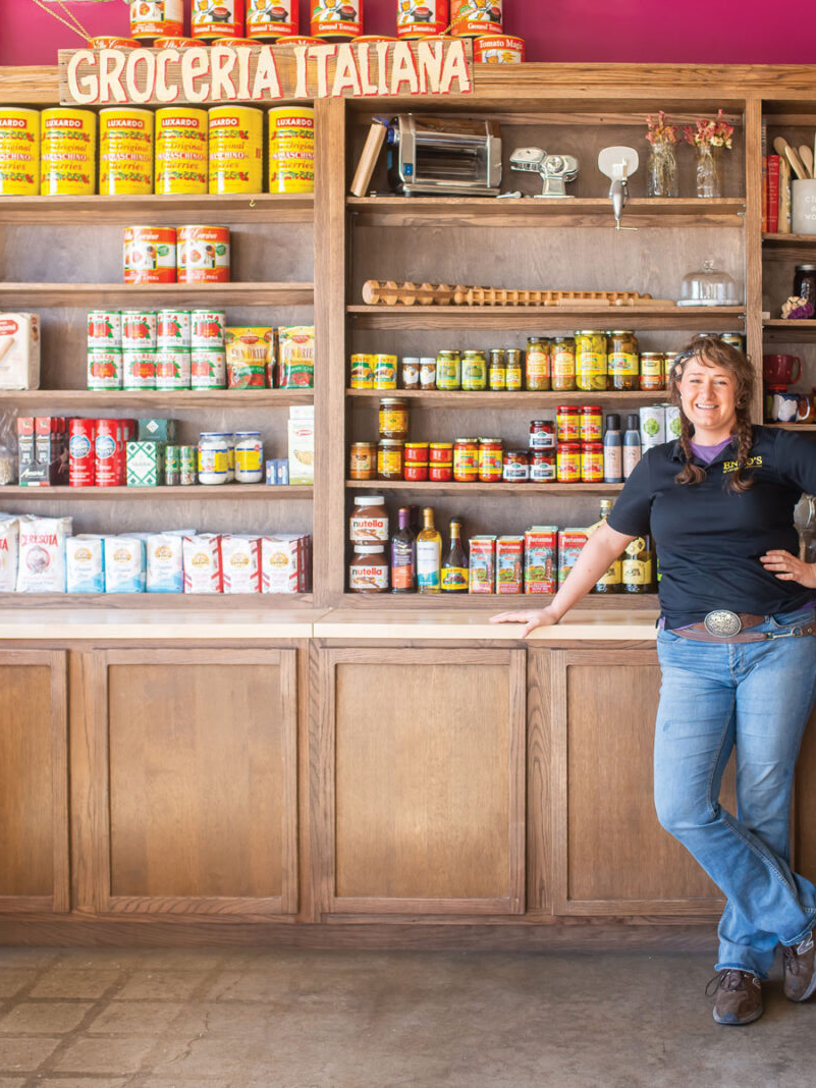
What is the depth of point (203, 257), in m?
3.938
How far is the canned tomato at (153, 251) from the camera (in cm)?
394.3
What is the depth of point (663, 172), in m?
3.959
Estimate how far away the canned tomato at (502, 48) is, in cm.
388.1
